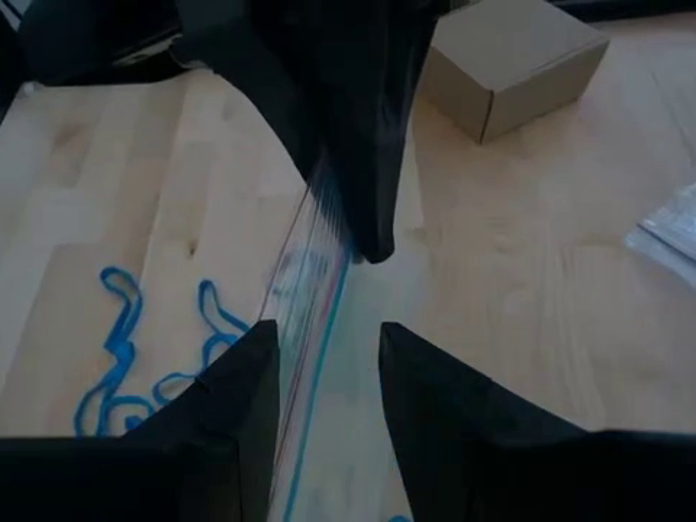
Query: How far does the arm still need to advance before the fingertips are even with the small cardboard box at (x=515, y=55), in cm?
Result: 29.1 centimeters more.
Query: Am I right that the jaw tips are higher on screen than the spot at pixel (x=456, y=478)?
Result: Yes.
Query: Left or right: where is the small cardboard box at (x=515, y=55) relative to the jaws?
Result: Right, judging by the image.
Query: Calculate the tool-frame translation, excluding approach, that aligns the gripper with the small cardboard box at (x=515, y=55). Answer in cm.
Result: Shift 16.7 centimeters right and 7.8 centimeters up.
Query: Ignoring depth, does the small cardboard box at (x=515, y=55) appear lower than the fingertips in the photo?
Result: No.
